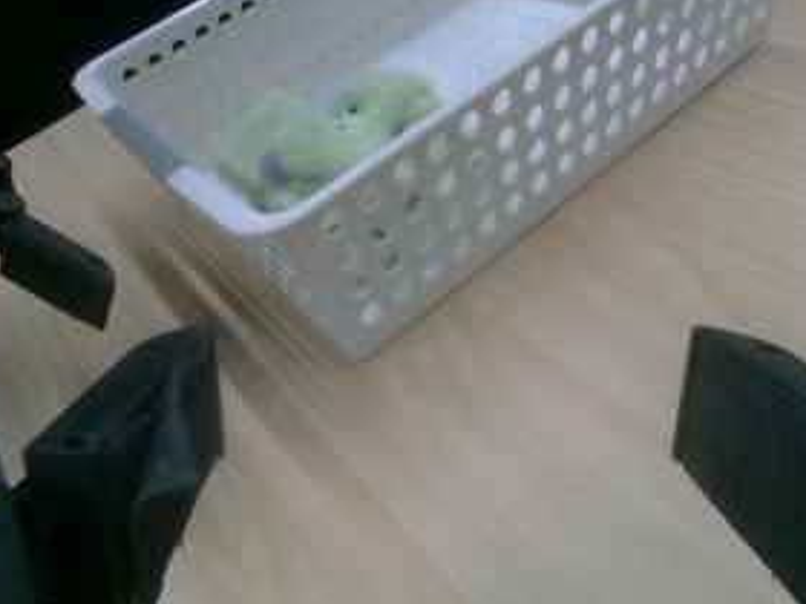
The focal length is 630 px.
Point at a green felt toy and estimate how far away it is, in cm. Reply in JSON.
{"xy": [303, 139], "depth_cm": 26.9}
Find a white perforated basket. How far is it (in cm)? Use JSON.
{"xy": [562, 56], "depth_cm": 22.1}
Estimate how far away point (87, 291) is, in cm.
20.8
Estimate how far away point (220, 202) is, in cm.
19.8
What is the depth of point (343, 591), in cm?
19.2
